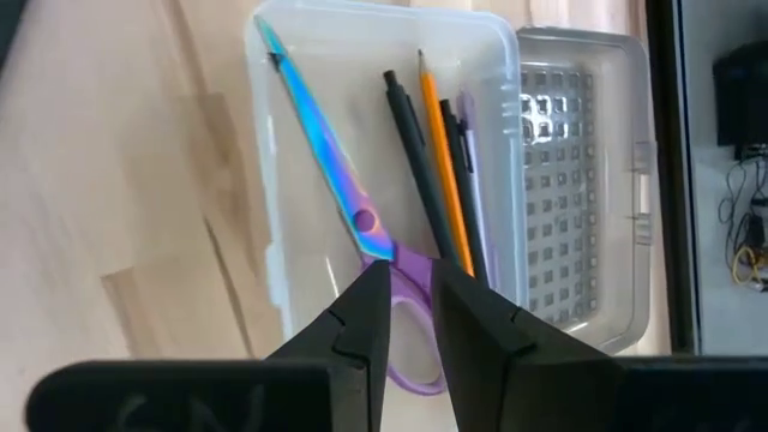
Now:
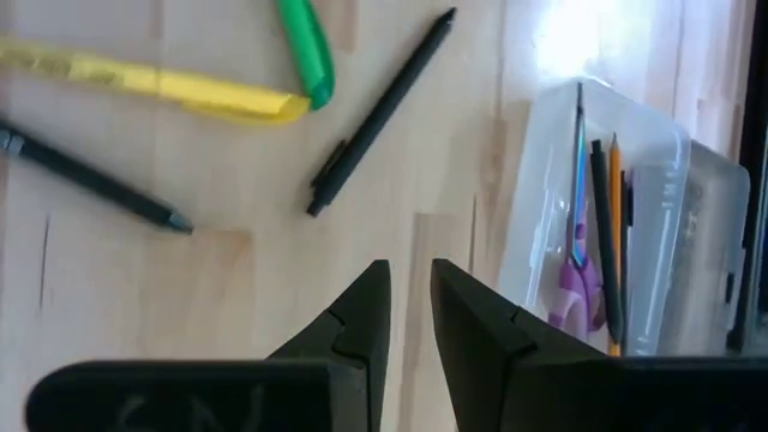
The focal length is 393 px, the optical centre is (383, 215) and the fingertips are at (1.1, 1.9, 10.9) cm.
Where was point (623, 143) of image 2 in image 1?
[435, 60]
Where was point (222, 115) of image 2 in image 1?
out of view
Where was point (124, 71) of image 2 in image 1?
out of view
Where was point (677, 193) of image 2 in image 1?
[515, 113]
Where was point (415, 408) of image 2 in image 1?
out of view
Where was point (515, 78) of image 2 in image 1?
[210, 25]
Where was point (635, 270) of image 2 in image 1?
[493, 225]
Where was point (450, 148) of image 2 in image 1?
[130, 168]
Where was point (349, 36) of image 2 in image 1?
out of view
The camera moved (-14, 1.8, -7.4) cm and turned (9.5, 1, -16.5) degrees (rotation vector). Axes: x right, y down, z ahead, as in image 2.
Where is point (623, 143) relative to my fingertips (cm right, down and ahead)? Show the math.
Same point in image 1: (435, 60)
Lens distortion: small
With the camera's turn undone = (435, 60) rotated by (-9.5, -1, 16.5) degrees = (457, 150)
Shift in x = 457 - 623 = -166 px
Pixels from centre = 457 - 383 = 74 px
Depth = (focal length · move right - pixels from centre · move ahead) / shift = (393 · (-14) - 74 · (-7.4)) / (-166) = (-5502 - (-547.6)) / (-166) = -4954.4 / (-166) = 29.8 cm
Right of the camera ≈ 18.5 cm
Down from the camera ≈ -5.6 cm
Offset = (right, down, depth) - fingertips = (18.5, -5.6, 29.8) - (1.1, 1.9, 10.9) = (17.4, -7.5, 18.9) cm
Between the fingers? no
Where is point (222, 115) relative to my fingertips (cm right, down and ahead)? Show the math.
Same point in image 1: out of view, so can't triangulate
Depth ≈ 16.7 cm
Right of the camera = (x - centre x) · depth / focal length = (222 - 383) · 16.7 / 393 = -6.8 cm
Down from the camera = (y - centre y) · depth / focal length = (115 - 215) · 16.7 / 393 = -4.2 cm
Offset = (right, down, depth) - fingertips = (-6.8, -4.2, 16.7) - (1.1, 1.9, 10.9) = (-7.9, -6.1, 5.8) cm
Between the fingers? no
